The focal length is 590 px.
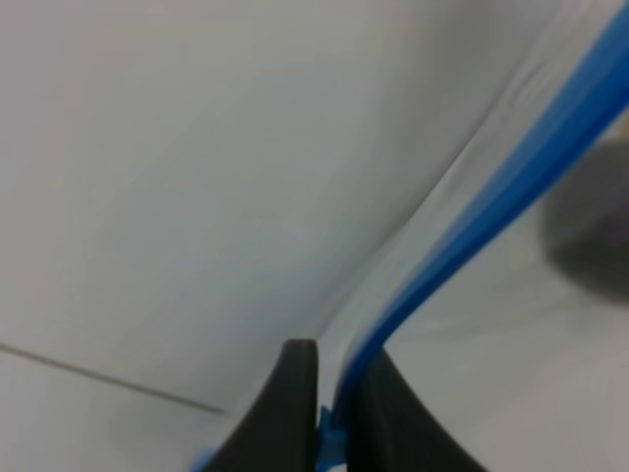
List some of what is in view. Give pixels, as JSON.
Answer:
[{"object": "strip", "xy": [491, 206]}]

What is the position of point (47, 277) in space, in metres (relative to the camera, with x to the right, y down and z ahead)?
(-0.153, 0.021, 0.338)

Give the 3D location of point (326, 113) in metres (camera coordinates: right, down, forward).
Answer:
(0.004, -0.075, 0.353)

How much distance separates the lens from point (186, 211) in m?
0.347

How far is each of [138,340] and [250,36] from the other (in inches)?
7.53

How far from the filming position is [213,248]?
362mm

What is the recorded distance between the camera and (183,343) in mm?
379

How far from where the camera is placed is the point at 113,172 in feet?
1.075

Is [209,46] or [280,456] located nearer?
[280,456]

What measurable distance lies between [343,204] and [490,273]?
9.9 centimetres

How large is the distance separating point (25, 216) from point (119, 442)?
0.160 metres

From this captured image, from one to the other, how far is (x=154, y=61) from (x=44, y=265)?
0.129m

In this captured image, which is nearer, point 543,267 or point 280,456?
point 280,456

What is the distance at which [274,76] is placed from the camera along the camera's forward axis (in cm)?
33.4

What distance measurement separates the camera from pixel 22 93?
307mm

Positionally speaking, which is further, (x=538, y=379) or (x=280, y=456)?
(x=538, y=379)

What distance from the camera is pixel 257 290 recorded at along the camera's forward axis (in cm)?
37.9

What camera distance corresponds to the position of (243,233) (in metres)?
0.363
